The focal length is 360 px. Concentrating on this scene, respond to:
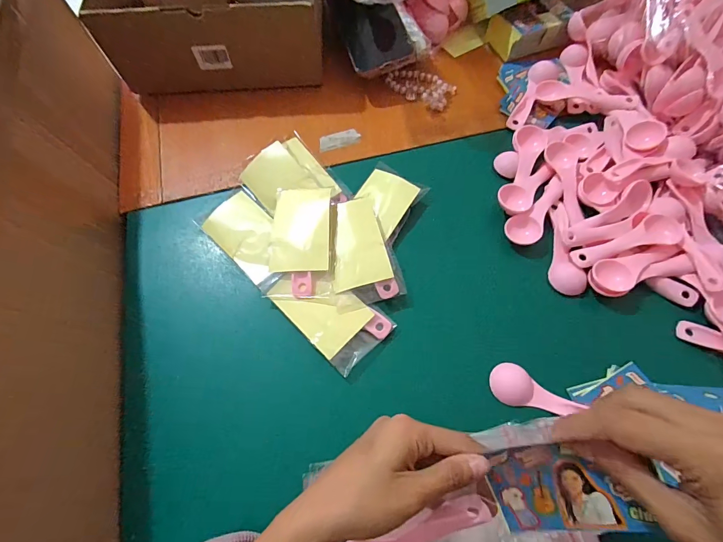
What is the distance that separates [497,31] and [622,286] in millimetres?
401

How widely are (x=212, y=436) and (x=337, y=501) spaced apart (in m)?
0.166

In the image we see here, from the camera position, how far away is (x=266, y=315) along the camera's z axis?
36.2 cm

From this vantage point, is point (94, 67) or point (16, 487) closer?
point (16, 487)

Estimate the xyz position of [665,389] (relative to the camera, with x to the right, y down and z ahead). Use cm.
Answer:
(26.5, 10.3, 31.6)

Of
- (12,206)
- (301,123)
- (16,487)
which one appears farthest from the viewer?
(301,123)

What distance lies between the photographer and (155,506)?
29.6 cm

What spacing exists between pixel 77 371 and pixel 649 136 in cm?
60.5

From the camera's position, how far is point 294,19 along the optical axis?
45.7 centimetres

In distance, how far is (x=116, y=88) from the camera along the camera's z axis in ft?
1.613

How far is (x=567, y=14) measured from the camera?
1.589 ft

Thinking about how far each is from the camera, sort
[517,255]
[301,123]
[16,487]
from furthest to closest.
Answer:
[301,123], [517,255], [16,487]

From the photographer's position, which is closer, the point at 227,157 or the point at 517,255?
the point at 517,255

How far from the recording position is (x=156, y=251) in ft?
1.274

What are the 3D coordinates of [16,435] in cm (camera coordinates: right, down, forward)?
(-22.6, 10.8, 23.8)

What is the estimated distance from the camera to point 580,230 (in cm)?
38.0

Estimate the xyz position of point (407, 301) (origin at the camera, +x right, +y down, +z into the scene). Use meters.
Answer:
(0.047, 0.031, 0.366)

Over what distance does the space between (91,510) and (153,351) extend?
0.419ft

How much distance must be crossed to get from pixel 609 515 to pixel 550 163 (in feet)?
1.125

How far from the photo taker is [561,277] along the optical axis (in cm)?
36.3

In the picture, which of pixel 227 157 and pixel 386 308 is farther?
pixel 227 157

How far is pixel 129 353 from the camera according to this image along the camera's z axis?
349 millimetres

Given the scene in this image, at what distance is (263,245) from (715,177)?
1.549 ft
